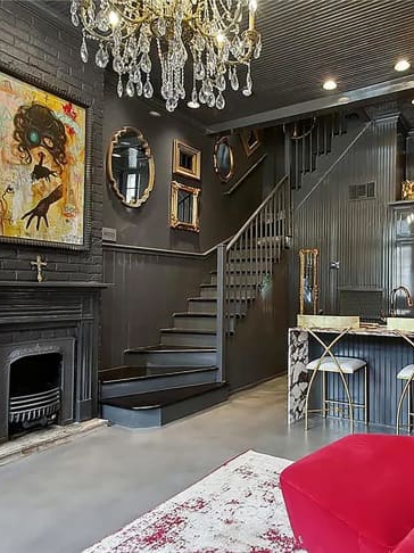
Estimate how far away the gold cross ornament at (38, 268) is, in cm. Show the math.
Edges: (36, 256), (44, 280)
Physical span ≈ 23.5 cm
Span in pixels = √((44 − 36)² + (280 − 256)²) = 25 px
Focal length ≈ 430 px
Distance = focal length × physical span ÷ span in pixels = 430 × 23.5 ÷ 25 = 404.2 cm
